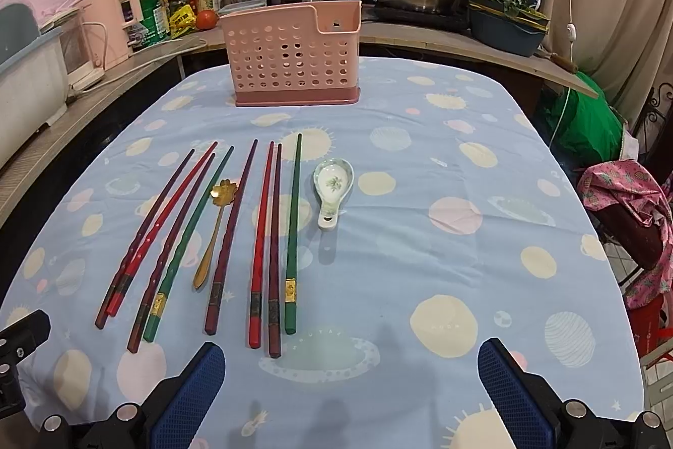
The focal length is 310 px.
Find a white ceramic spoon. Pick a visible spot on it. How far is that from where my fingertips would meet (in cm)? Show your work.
Where the fingertips would meet: at (356, 344), depth ≈ 12.9 cm
White ceramic spoon: at (332, 186), depth ≈ 28.5 cm
Forward = object depth − fingertip depth = 28.5 − 12.9 = 15.6 cm
Right of the fingertips ≈ -2.1 cm
Down from the fingertips ≈ -10.3 cm
Total distance = √(forward² + right² + down²) = √(15.6² + (-2.1)² + (-10.3)²) = 18.8 cm
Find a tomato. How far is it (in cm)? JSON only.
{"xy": [207, 18], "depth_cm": 69.9}
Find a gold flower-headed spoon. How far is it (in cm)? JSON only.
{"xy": [214, 227], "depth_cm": 25.8}
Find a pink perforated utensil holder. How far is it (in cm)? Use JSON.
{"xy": [296, 57], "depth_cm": 34.3}
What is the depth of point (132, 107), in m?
0.541
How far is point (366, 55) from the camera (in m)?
0.627
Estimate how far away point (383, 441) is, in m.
0.158
